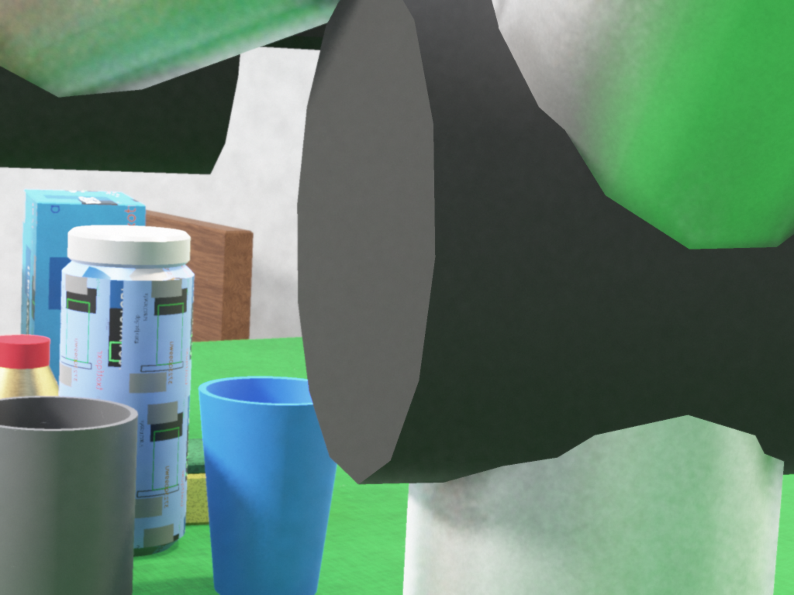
Operator: checking depth order, the cup near (265, 485) or pixel (63, 130) nearer the camera?
(A) pixel (63, 130)
(B) the cup near (265, 485)
Robot: A
Operator: Who is nearer to the camera, the mug near (67, 496) or pixel (570, 564)?
(A) pixel (570, 564)
(B) the mug near (67, 496)
Robot: A
Operator: From the camera's point of view, is pixel (84, 184) more than 700 centimetres away?
(A) Yes
(B) No
Robot: B
Operator: Compute the depth of the jar near (135, 355) in camera coordinates.
(A) 132.5 centimetres
(B) 235.4 centimetres
(C) 74.6 centimetres
Robot: C
Operator: how far past pixel (773, 561) is pixel (194, 107), depth-wise
(A) 4.1 centimetres
(B) 8.6 centimetres
Robot: B
